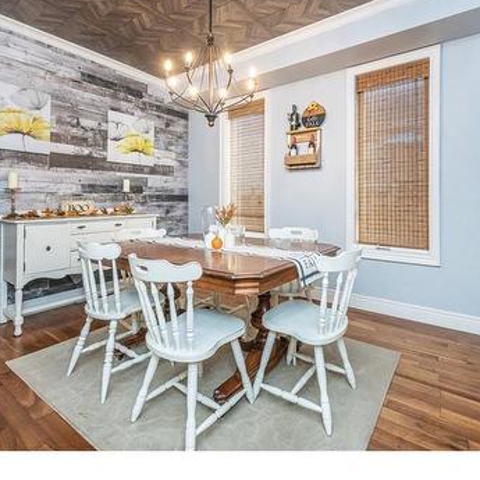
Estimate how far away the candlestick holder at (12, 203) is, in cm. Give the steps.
Endpoints: (13, 186), (11, 217)
Physical size ≈ 28.5 cm
Size in the image = √((13 - 11)² + (217 - 186)²) = 31 px
Focal length ≈ 320 px
Depth = focal length · physical size / size in the image = 320 · 28.5 / 31 = 294.2 cm
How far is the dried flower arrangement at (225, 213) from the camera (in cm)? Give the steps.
Endpoints: (225, 204), (225, 227)
Physical size ≈ 16.2 cm
Size in the image = 227 - 204 = 23 px
Depth = focal length · physical size / size in the image = 320 · 16.2 / 23 = 225.4 cm
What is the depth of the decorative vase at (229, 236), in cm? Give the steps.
Endpoints: (228, 225), (228, 248)
Physical size ≈ 16.2 cm
Size in the image = 248 - 225 = 23 px
Depth = focal length · physical size / size in the image = 320 · 16.2 / 23 = 225.4 cm
